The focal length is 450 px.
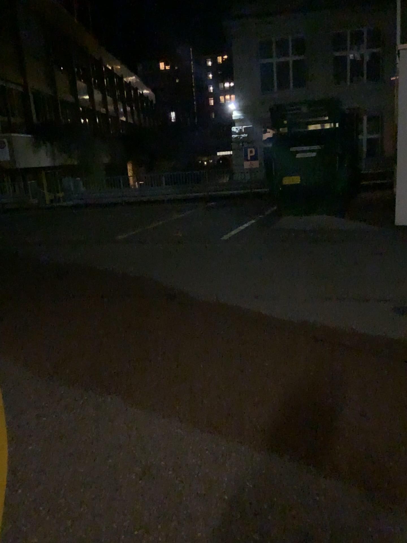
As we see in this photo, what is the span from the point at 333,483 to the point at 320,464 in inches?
5.7

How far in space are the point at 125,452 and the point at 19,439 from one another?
0.66 meters

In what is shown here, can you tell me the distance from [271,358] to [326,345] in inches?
20.8

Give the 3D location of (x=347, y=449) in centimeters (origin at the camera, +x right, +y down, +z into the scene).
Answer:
(75, 95, 234)

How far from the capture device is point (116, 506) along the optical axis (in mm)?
2037

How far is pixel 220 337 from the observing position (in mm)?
4035

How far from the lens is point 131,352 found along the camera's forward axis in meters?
3.79

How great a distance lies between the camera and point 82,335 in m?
4.25

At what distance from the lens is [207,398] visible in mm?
2963

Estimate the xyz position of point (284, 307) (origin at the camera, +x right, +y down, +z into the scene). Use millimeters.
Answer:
(859, 443, 4766)

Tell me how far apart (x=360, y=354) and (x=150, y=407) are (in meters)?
1.70

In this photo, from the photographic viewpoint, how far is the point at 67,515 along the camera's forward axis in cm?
200

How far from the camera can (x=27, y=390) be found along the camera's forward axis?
3.21 meters

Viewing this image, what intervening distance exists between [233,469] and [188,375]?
1.11m

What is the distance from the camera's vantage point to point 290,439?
246 cm

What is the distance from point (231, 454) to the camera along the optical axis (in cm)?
238

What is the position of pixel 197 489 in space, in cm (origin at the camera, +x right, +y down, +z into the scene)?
(-3, 105, 212)
